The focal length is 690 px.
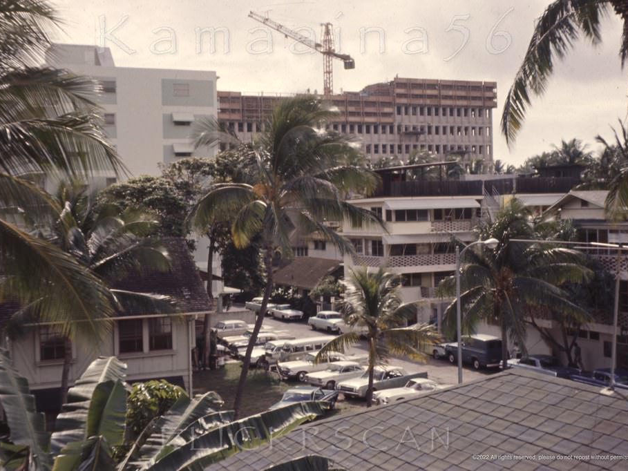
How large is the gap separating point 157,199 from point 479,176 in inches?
1384

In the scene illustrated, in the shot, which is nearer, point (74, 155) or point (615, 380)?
point (74, 155)

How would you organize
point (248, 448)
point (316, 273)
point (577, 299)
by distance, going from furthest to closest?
point (316, 273), point (577, 299), point (248, 448)

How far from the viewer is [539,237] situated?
25.4 m

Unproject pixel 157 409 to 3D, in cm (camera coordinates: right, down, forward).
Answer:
(-302, 336, 1324)

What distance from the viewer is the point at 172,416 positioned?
8221mm

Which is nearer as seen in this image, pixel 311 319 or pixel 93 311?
pixel 93 311

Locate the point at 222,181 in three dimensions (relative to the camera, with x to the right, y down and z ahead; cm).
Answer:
(-450, -266, 3360)

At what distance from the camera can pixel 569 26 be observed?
49.9 feet

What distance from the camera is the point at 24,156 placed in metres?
8.56

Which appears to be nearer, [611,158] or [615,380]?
[615,380]

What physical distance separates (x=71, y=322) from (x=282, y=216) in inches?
471

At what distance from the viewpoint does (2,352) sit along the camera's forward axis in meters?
9.09

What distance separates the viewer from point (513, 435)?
27.3ft

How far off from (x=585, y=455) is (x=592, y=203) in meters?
26.4

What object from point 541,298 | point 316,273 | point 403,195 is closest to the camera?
point 541,298

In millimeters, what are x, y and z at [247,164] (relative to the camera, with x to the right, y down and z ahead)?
(-2032, -2169, 21022)

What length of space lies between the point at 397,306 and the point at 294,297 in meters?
27.0

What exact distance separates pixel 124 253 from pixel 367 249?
24.6m

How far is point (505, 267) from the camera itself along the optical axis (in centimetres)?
2461

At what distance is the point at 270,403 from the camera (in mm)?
26496

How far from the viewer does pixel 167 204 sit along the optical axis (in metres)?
32.2

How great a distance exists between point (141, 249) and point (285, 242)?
4128 mm
